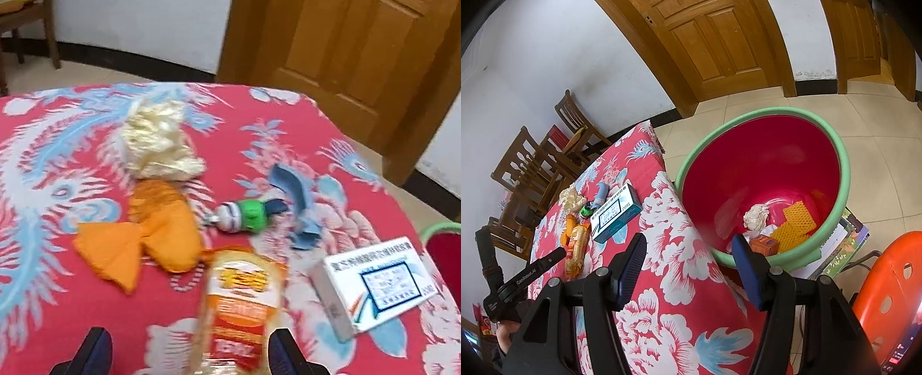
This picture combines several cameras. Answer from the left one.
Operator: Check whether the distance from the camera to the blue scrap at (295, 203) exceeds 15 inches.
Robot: No.
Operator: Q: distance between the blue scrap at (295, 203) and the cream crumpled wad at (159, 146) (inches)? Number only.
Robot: 4.3
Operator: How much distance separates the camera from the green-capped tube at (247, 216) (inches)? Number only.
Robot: 7.6
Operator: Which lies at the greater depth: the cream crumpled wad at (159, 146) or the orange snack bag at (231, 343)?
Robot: cream crumpled wad
